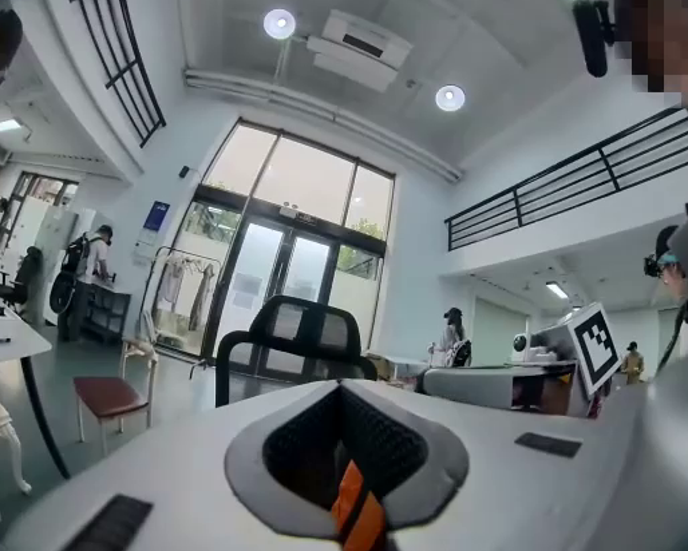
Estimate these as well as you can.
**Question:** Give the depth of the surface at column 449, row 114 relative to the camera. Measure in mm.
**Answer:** Around 3320 mm.

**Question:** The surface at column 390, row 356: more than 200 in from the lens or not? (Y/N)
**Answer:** N.

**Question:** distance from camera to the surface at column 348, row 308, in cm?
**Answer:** Depth: 337.0 cm.

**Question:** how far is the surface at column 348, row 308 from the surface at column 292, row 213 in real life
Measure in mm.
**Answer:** 1855 mm or so.

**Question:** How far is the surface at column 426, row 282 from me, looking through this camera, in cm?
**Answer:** Looks like 365.8 cm.

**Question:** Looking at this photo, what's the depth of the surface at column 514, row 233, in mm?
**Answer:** 2548 mm, roughly.

